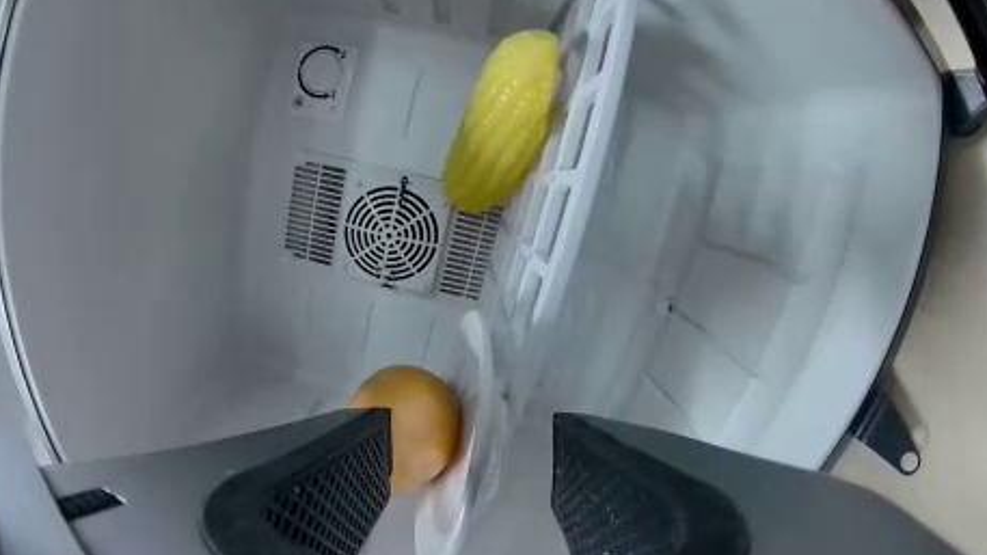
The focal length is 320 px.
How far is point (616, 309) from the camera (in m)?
0.289
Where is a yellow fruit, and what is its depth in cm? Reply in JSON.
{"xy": [499, 137], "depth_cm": 14.6}
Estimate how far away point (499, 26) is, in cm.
19.8
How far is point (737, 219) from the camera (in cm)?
19.8
